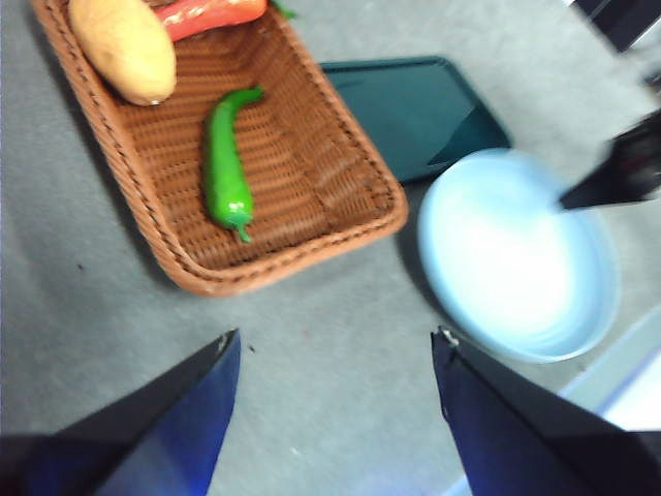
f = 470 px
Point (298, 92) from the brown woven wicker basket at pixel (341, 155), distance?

About 71 mm, straight-line.

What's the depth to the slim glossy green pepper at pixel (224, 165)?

343 mm.

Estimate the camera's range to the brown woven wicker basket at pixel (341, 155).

Estimated at 390 mm.

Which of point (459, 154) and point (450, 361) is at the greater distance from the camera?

I think point (459, 154).

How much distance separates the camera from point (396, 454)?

Point (396, 454) sits about 333 mm away.

